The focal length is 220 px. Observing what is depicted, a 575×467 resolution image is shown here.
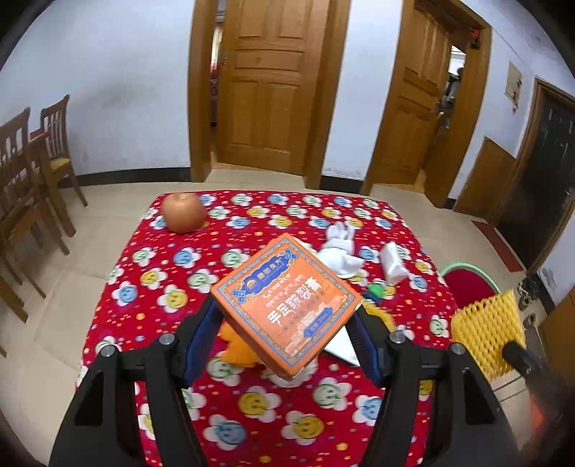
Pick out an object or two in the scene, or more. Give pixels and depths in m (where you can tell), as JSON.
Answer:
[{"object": "red flowered table", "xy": [173, 273], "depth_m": 0.278}, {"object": "bin", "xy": [467, 284], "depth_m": 0.392}, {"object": "orange box", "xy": [286, 305], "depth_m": 0.081}, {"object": "net", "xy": [489, 332]}, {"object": "apple", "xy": [182, 212], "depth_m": 0.320}]

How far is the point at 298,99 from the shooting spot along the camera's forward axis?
139.7 centimetres

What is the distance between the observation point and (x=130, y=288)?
242mm

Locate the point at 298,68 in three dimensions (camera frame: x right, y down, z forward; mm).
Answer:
(95, -1218, 1239)

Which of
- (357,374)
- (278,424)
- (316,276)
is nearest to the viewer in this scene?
(316,276)

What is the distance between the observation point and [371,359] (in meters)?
0.066

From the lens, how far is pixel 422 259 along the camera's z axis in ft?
1.178

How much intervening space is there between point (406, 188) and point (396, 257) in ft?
6.876

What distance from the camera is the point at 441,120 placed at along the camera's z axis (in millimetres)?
1665

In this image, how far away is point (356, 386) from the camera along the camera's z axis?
0.619ft

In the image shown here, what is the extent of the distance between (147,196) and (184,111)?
26.55 inches

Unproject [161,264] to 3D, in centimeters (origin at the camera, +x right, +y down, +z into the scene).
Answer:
(-18.0, 3.9, 28.6)

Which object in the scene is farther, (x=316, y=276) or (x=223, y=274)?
(x=223, y=274)

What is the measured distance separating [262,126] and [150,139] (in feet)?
2.895

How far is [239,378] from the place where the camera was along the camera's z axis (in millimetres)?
190

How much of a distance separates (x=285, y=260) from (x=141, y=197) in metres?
1.700

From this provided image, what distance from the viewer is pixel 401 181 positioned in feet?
6.642

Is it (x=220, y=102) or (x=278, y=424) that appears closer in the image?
(x=278, y=424)
